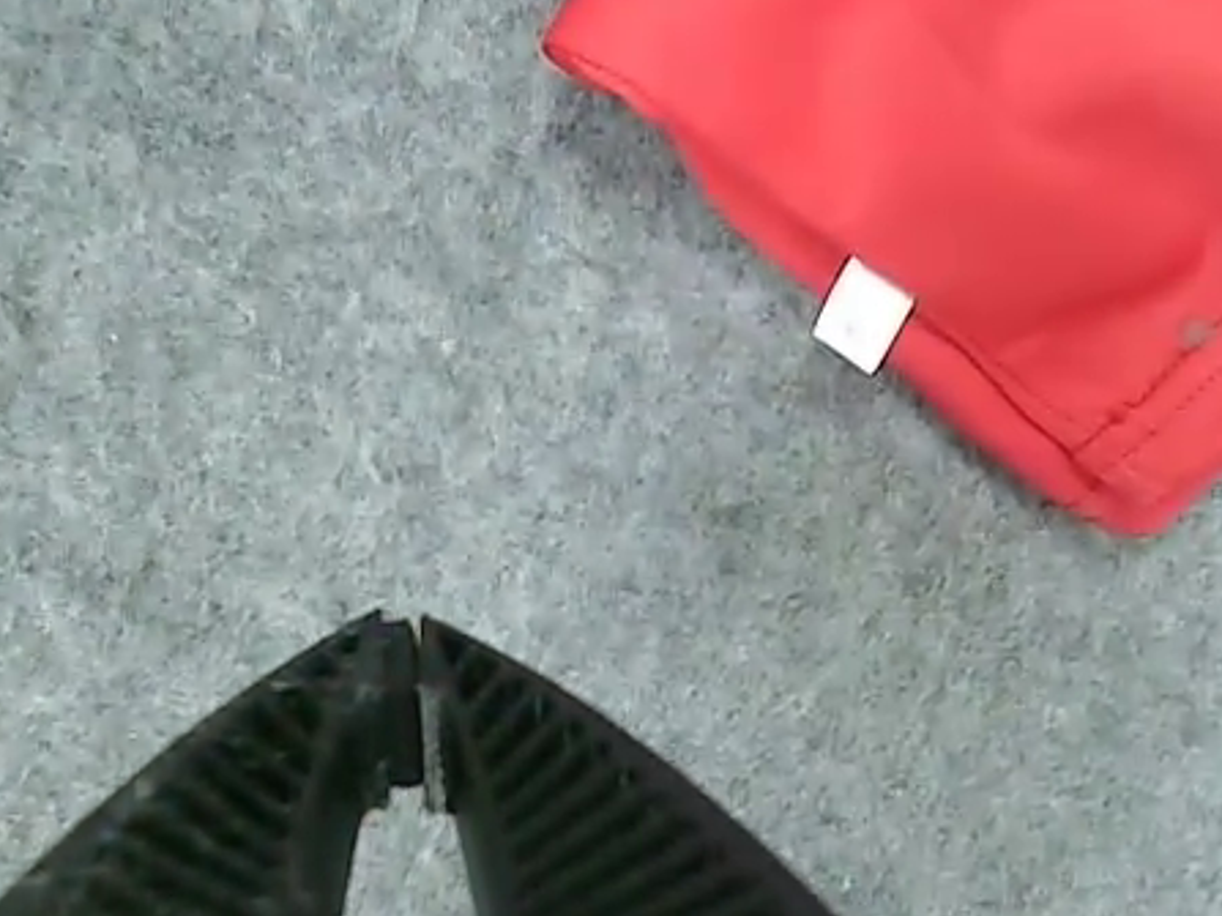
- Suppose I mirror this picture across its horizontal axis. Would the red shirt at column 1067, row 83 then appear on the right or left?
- right
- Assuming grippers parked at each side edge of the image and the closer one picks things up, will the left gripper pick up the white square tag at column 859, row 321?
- no
